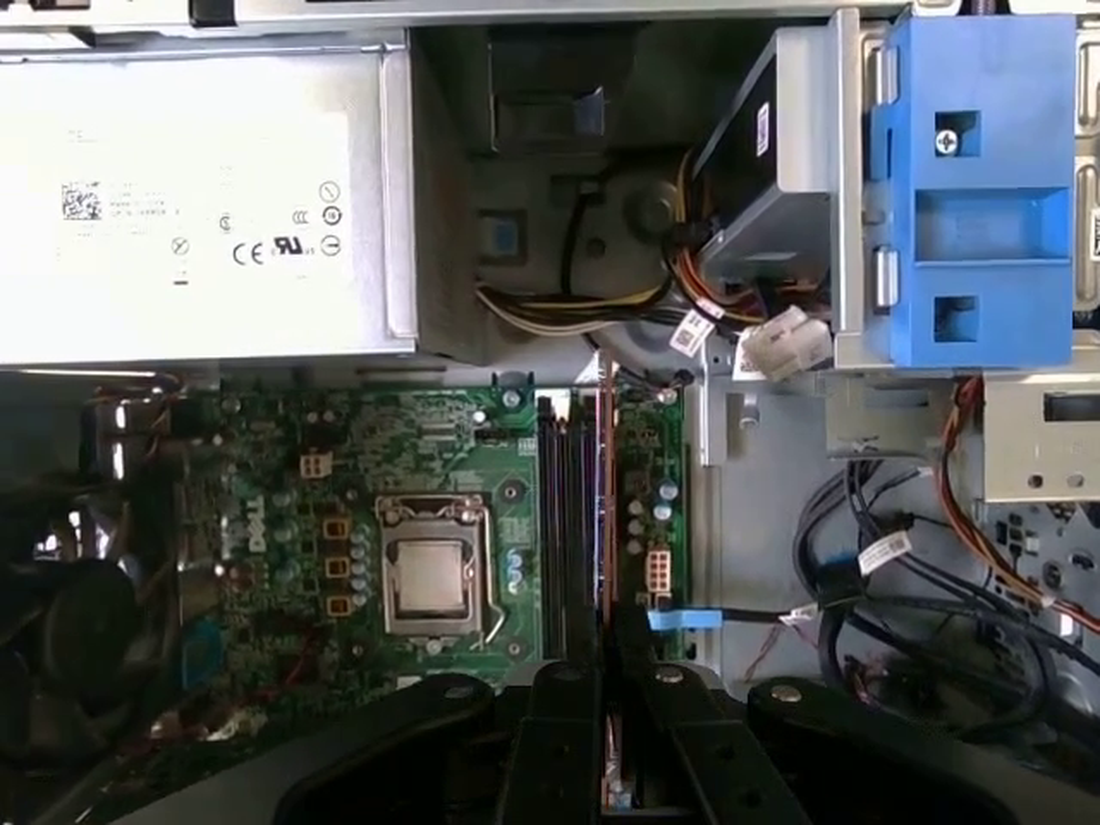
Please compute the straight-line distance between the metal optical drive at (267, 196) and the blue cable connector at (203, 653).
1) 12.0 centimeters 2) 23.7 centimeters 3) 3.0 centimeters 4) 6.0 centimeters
2
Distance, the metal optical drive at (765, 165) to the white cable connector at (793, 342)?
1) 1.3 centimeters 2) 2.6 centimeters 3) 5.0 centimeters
3
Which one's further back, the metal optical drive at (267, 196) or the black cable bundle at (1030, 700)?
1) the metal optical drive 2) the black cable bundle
2
